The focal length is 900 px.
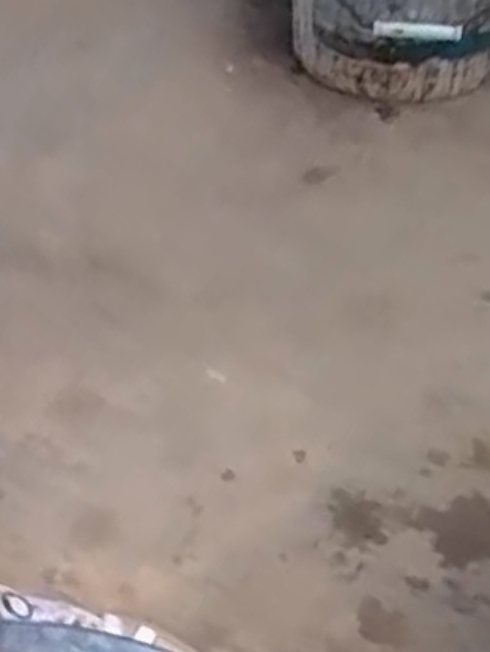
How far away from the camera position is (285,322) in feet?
2.303

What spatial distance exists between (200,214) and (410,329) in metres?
0.214

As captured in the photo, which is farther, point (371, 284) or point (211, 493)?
point (371, 284)

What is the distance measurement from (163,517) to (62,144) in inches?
17.41

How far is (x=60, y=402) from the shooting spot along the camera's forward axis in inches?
25.67

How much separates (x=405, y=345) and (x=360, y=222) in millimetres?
147

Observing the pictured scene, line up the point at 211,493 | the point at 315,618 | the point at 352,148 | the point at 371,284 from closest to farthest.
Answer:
the point at 315,618 < the point at 211,493 < the point at 371,284 < the point at 352,148

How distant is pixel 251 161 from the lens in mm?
857

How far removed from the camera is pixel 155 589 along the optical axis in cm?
54.6

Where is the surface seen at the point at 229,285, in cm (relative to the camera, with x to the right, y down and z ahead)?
(-1.3, -3.1, 71.9)

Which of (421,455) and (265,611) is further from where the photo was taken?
(421,455)

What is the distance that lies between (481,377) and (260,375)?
0.545 feet

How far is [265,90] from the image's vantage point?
94.2 centimetres

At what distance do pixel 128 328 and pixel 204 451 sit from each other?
130 millimetres

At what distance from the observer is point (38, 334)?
2.285 feet

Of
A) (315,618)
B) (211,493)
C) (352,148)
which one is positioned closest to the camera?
(315,618)

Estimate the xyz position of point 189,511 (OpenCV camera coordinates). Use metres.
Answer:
(-0.037, 0.123, 0.591)

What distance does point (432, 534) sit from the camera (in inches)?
23.01

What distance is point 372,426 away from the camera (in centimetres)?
64.3

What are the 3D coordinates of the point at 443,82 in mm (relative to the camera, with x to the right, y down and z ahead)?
(191, -233, 906)

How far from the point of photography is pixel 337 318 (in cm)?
70.5

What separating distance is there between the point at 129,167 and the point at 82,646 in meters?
0.570
